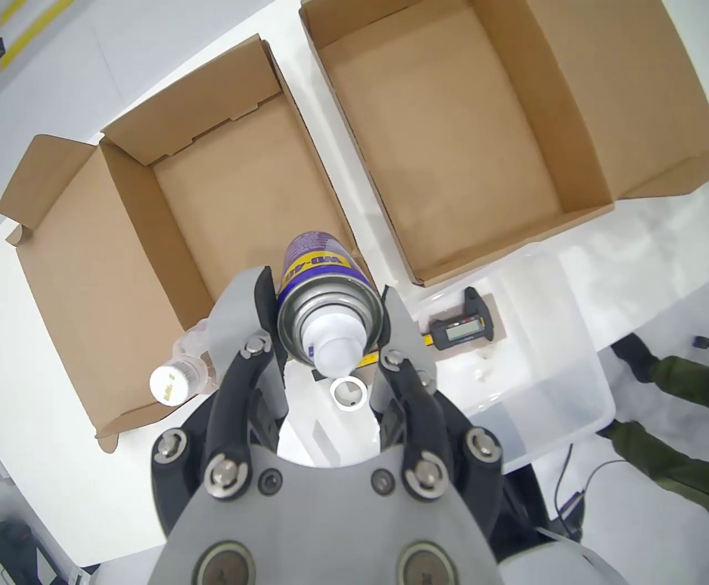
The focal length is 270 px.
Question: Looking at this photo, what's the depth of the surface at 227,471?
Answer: 0.06 m

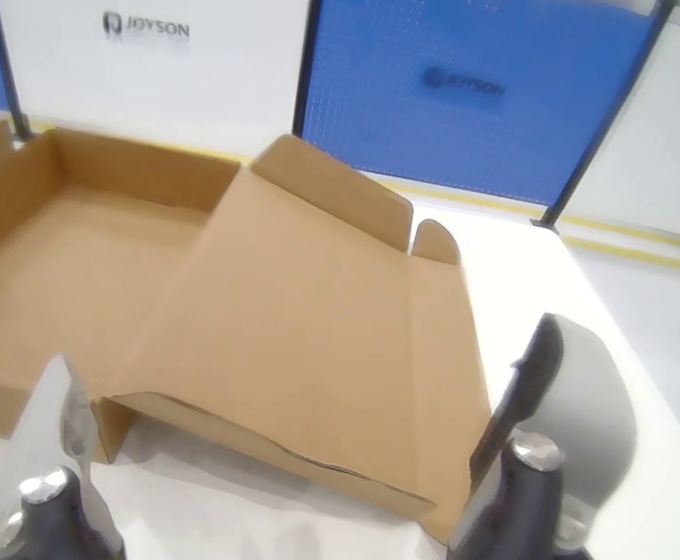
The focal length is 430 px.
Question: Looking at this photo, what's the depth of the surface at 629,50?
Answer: 2.23 m

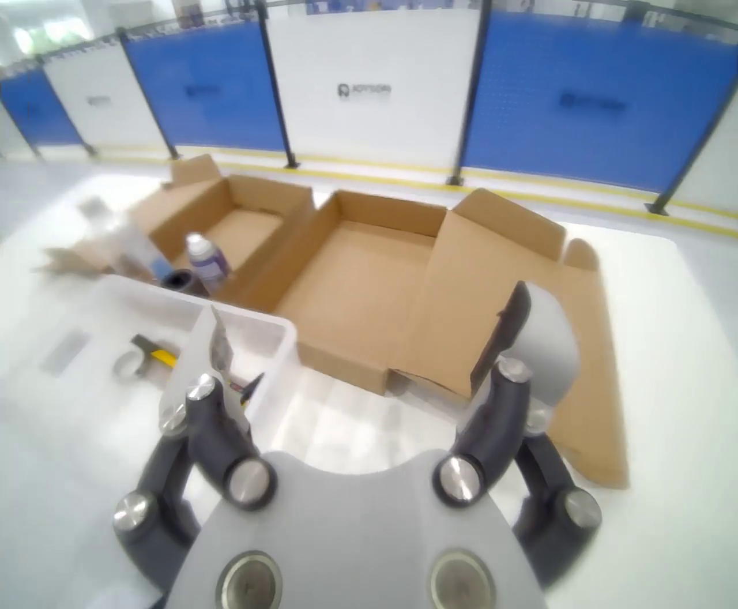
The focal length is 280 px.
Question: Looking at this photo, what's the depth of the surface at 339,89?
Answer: 2.08 m

